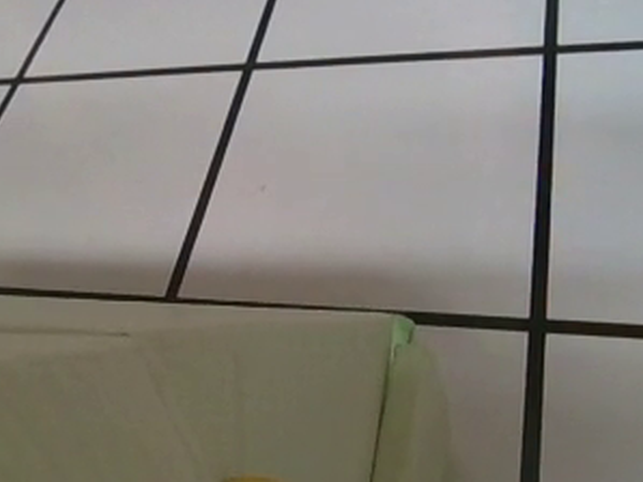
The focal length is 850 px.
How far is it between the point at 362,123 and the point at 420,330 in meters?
0.079

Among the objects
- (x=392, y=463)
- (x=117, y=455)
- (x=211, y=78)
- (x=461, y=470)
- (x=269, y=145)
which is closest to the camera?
(x=117, y=455)

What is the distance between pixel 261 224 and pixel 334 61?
0.072m

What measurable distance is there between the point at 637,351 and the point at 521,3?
134mm

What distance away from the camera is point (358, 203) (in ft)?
0.826

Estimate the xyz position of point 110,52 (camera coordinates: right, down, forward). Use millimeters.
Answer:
(-83, -74, 325)

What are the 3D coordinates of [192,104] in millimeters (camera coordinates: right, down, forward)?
(-46, -48, 296)

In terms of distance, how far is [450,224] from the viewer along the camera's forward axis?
240 mm

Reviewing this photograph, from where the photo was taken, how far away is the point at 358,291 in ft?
0.763

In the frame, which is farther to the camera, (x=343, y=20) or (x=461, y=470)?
(x=343, y=20)

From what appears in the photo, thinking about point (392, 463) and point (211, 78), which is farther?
point (211, 78)

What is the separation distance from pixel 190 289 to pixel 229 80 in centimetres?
8.9

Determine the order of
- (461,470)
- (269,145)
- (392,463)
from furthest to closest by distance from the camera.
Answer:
1. (269,145)
2. (461,470)
3. (392,463)

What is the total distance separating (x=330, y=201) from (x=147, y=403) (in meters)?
0.184

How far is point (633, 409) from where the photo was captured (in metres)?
0.199

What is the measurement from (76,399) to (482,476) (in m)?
0.150

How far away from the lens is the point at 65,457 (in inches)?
2.32

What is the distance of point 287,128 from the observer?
27.8 cm

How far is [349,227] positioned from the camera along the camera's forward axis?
0.810ft

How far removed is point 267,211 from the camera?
25.7 centimetres

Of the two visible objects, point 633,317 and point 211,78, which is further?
point 211,78

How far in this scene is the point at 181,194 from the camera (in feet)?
0.882

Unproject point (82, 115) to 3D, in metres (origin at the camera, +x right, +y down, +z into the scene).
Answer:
(-0.088, -0.047, 0.305)
